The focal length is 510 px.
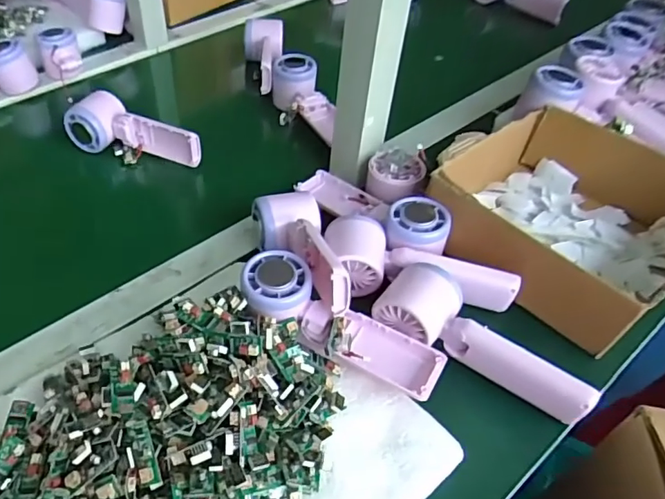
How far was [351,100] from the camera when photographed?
521mm

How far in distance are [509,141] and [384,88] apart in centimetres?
14.8

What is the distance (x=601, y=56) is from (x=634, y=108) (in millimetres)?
73

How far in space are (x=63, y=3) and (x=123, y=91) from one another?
0.559ft

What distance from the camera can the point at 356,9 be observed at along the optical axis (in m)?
0.470

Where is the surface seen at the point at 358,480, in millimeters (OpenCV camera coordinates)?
(17, 159, 347)

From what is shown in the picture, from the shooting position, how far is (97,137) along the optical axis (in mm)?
574

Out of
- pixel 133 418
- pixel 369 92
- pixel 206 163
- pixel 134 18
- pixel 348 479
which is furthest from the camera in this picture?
pixel 206 163

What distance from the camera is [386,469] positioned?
1.164ft

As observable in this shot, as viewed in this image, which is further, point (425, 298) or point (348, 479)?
point (425, 298)

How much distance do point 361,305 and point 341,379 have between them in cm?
8.0

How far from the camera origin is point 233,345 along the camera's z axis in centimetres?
35.3

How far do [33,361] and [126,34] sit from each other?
1.938 feet

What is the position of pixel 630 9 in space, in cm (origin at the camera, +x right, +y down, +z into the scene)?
(36.9, -30.0, 73.6)

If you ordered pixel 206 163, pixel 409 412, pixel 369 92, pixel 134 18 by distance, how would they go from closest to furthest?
pixel 409 412, pixel 369 92, pixel 134 18, pixel 206 163

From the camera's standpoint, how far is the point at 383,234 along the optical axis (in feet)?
1.550

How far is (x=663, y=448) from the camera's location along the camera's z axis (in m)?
0.395

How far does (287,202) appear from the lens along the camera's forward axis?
476 millimetres

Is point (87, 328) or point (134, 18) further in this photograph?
point (134, 18)

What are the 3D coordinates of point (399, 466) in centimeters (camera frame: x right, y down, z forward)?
(4.5, 15.2, 35.7)

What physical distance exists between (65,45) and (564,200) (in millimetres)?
648

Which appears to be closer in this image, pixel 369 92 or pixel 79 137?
pixel 369 92

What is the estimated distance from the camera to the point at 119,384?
1.019 feet
